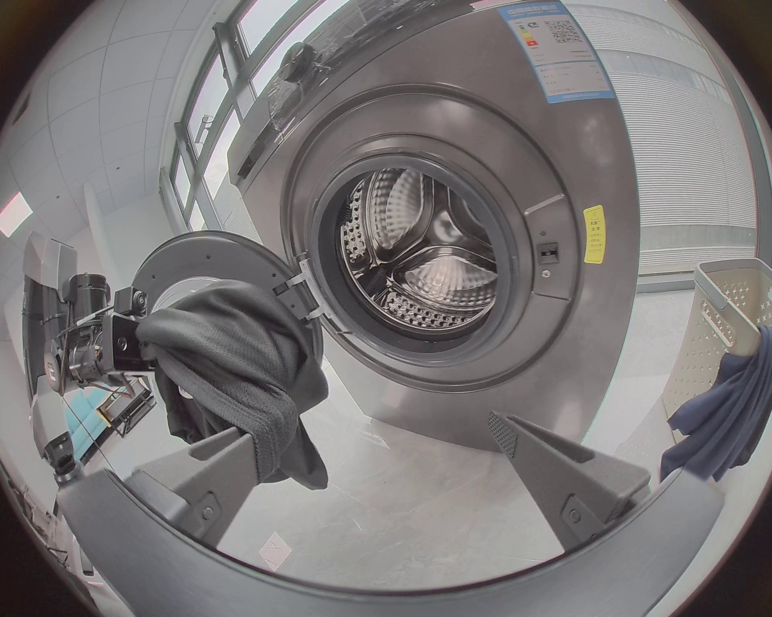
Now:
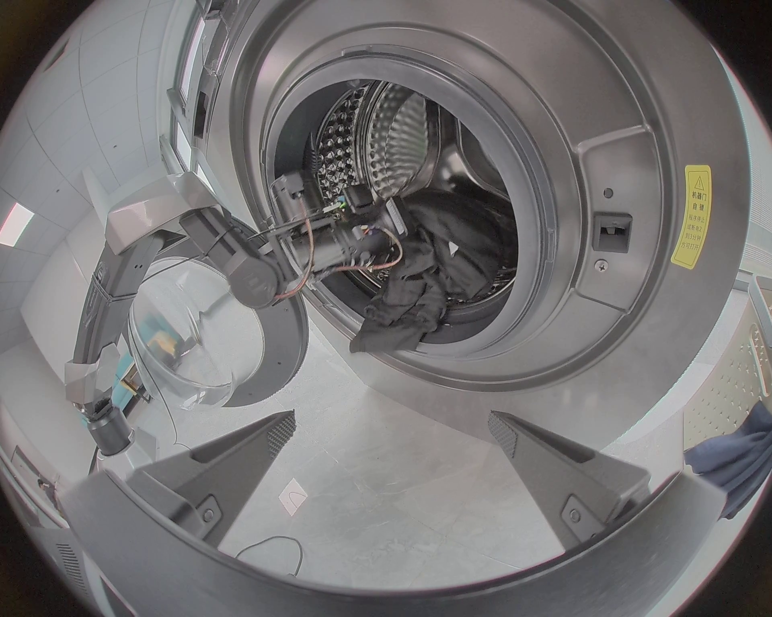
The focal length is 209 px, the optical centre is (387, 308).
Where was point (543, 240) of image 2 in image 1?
[510, 263]
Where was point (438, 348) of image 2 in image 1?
[444, 355]
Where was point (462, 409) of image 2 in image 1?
[464, 416]
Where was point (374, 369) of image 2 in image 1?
[379, 393]
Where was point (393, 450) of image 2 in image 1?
[399, 472]
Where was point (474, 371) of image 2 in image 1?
[473, 372]
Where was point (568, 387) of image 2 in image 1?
[546, 366]
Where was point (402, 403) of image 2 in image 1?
[404, 428]
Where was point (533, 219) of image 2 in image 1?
[503, 252]
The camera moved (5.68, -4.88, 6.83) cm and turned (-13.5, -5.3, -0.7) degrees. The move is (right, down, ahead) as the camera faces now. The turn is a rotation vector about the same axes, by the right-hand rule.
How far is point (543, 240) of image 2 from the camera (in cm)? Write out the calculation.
Same point in image 1: (510, 263)
Lens distortion: too large to triangulate
Depth ≈ 10.2 cm
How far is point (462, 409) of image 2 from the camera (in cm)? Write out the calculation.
Same point in image 1: (464, 416)
Lens distortion: too large to triangulate
Depth ≈ 33.1 cm
